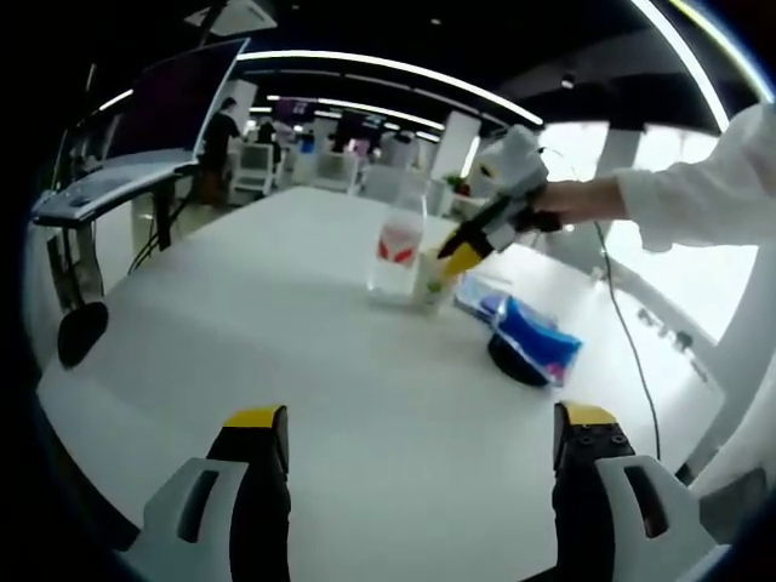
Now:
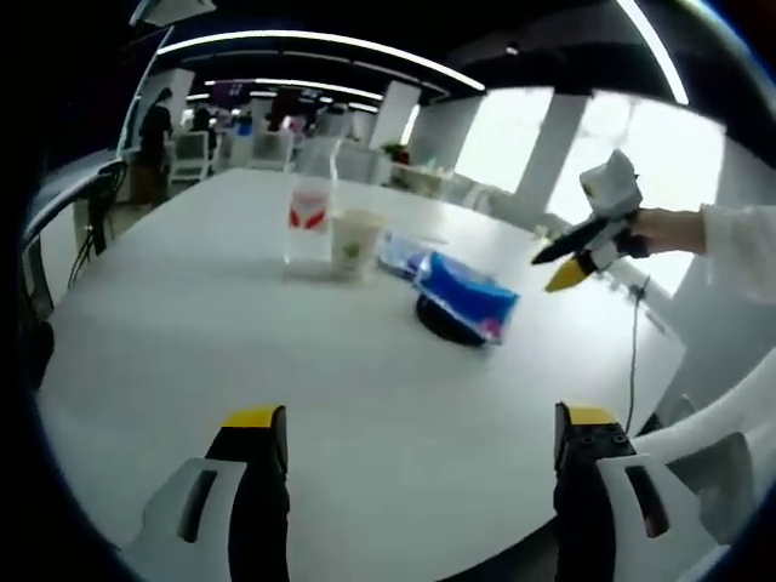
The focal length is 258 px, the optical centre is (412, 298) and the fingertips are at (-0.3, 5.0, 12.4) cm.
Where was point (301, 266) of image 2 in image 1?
[383, 295]
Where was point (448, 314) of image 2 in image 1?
[519, 356]
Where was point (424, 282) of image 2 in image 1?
[501, 325]
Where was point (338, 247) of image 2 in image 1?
[423, 283]
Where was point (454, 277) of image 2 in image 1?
[526, 321]
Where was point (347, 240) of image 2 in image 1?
[431, 277]
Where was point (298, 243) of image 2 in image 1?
[384, 274]
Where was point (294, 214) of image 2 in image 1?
[383, 246]
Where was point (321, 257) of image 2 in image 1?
[405, 290]
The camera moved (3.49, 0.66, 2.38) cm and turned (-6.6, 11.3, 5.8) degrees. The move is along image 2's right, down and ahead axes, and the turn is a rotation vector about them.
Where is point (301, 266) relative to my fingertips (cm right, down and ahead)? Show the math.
In image 1: (383, 295)
Lens distortion: too large to triangulate
Depth by eye ≈ 31.8 cm
Right of the camera ≈ -14.8 cm
Down from the camera ≈ -4.3 cm
From the fingertips = (right, down, depth) - fingertips = (-14.8, -4.3, 31.8) - (-0.3, 5.0, 12.4) = (-14.5, -9.3, 19.4) cm
Would the fingertips close on that exact spot? no
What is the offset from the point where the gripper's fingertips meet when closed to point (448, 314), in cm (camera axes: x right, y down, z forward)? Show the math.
In image 1: (519, 356)
Lens distortion: too large to triangulate
Depth by eye ≈ 30.0 cm
Right of the camera = (x - centre x) * depth / focal length = (448 - 412) * 30.0 / 258 = 4.2 cm
Down from the camera = (y - centre y) * depth / focal length = (314 - 298) * 30.0 / 258 = 1.9 cm
From the fingertips = (right, down, depth) - fingertips = (4.2, 1.9, 30.0) - (-0.3, 5.0, 12.4) = (4.5, -3.1, 17.6) cm
Would the fingertips close on that exact spot? no
